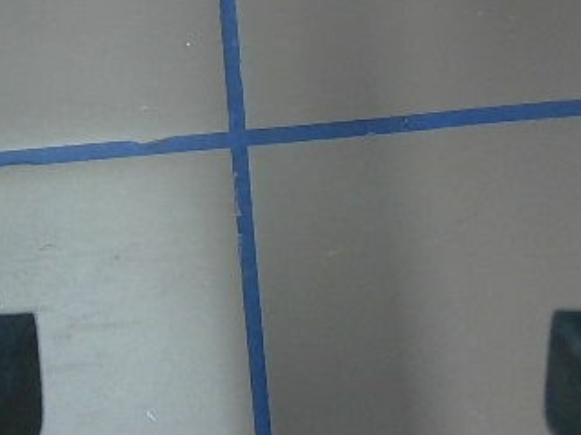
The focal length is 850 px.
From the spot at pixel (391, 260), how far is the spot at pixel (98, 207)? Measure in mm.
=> About 180 mm.
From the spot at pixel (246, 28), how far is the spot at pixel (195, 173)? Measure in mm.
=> About 93 mm.
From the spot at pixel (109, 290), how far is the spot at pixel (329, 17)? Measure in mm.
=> About 212 mm.
